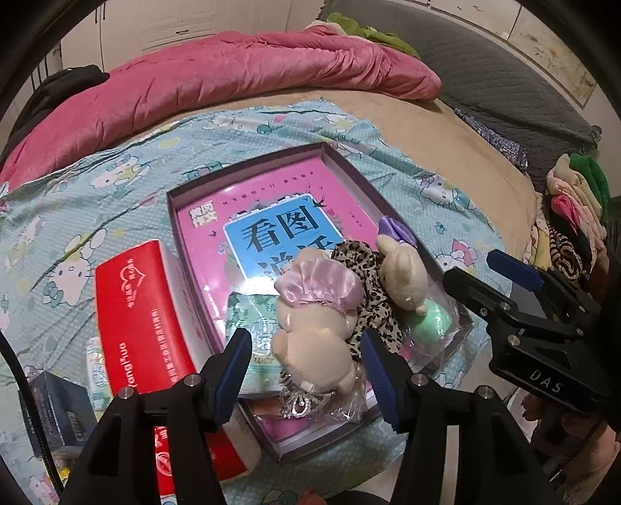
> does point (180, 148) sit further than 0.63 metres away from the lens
no
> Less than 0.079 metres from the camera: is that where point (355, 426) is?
no
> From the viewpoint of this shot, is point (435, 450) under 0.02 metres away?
no
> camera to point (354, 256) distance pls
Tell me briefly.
Maybe 0.210 metres.
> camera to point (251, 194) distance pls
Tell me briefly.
Roughly 0.280 metres.
